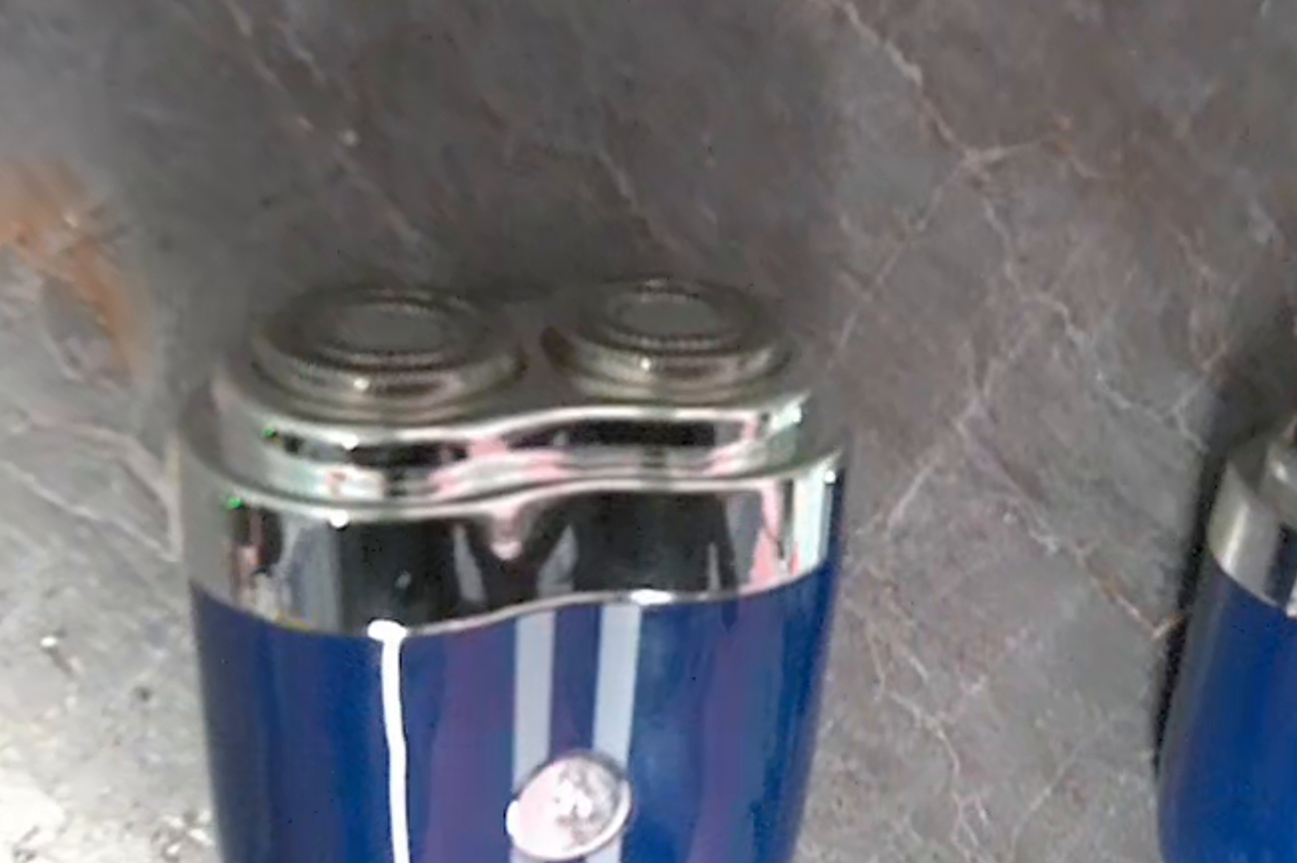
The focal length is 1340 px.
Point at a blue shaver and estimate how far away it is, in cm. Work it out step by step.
Position in the image: (514, 716)
Edge pixels: (203, 711), (818, 699)
Apparent size = √((818 − 203)² + (711 − 699)²) = 615 px
Real size ≈ 5.1 cm
Distance from the camera = focal length × real size / apparent size = 1340 × 5.1 / 615 = 11.1 cm
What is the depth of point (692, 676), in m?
0.110
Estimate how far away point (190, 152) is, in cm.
11.1
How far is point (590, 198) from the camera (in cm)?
12.4
